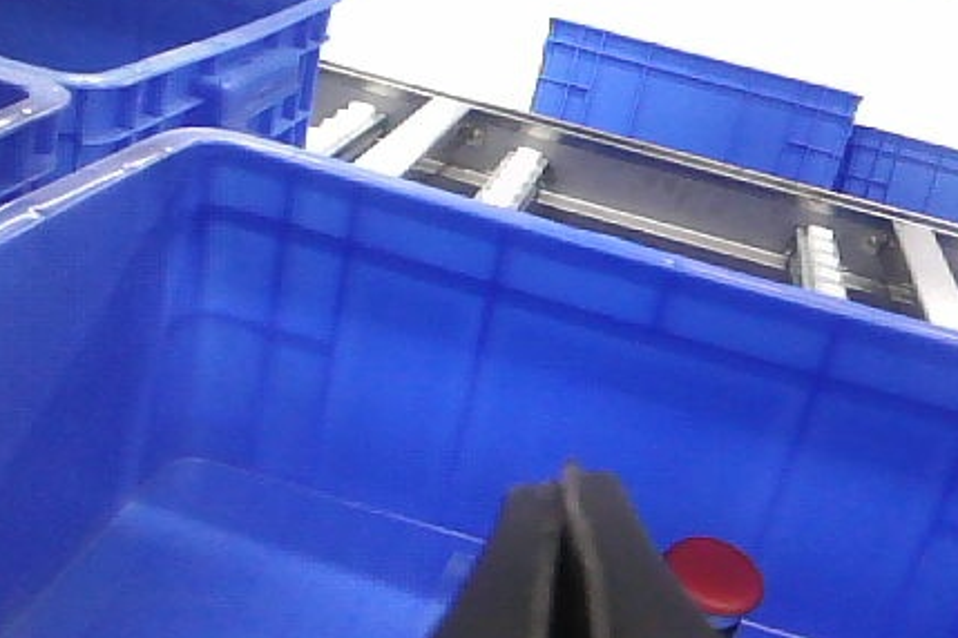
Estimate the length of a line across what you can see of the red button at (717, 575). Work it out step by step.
Actual size ≈ 3.6 cm
Endpoints: (681, 540), (751, 609)
Size in the image = sqrt((751 - 681)^2 + (609 - 540)^2) = 98 px
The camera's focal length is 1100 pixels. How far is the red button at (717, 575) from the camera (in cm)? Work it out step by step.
Depth = focal length * actual size / size in the image = 1100 * 3.6 / 98 = 40.4 cm
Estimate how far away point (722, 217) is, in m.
1.135
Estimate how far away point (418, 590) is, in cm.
46.8
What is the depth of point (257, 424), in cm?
50.1
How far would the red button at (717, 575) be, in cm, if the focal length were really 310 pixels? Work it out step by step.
Depth = focal length * actual size / size in the image = 310 * 3.6 / 98 = 11.4 cm
